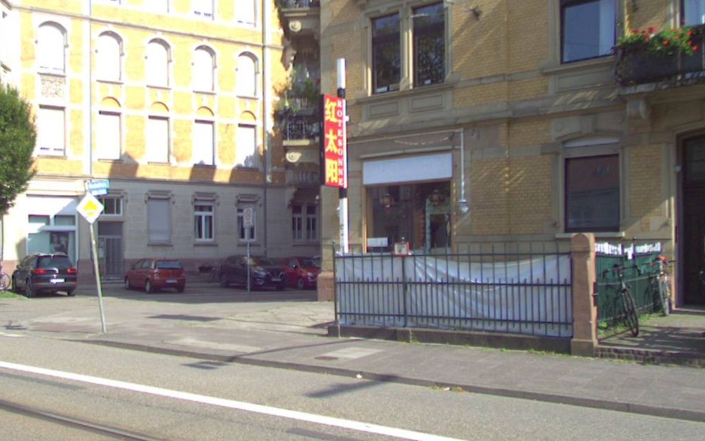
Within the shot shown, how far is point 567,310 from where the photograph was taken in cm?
1033

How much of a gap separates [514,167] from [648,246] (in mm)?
3761

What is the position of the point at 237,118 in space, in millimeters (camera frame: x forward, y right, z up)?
(37459, -6236, 5370)

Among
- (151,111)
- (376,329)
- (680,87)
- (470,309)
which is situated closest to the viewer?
(470,309)

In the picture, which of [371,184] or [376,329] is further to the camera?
[371,184]

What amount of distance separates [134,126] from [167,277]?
9.47 metres

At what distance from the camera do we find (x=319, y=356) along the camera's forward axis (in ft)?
33.3

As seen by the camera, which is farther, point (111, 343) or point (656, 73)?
point (656, 73)

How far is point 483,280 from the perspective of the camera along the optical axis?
1092 cm

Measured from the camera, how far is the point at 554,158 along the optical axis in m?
16.5

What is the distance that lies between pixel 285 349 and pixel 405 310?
2.06 meters

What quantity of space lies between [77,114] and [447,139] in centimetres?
2124

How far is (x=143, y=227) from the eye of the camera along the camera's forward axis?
33880 millimetres

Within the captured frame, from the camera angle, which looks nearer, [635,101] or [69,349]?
[69,349]

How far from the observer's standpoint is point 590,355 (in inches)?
392

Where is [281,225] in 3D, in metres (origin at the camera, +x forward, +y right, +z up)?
(38.68, -3.98, -0.26)

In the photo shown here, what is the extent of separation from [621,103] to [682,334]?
5860 millimetres

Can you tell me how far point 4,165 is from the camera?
24.1 meters

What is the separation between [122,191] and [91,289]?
5.00 m

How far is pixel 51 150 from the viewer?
3136 cm

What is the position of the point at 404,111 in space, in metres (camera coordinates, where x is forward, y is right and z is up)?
(18.17, 1.24, 2.66)

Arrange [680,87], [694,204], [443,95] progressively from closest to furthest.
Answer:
[680,87] < [694,204] < [443,95]

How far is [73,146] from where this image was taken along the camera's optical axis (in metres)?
31.8
